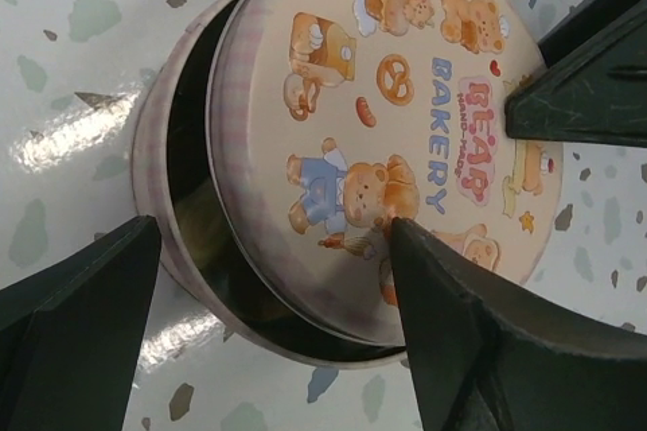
My fingers vs the lid at 371,59: how far apart, left to right, in cm? Right by 2.9cm
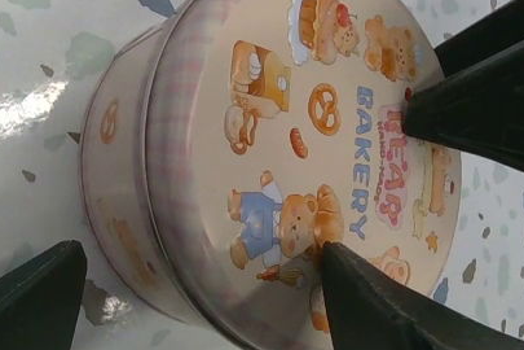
My fingers vs the lid at 278,152: how far apart, left to right, in cm? Right by 2.3cm
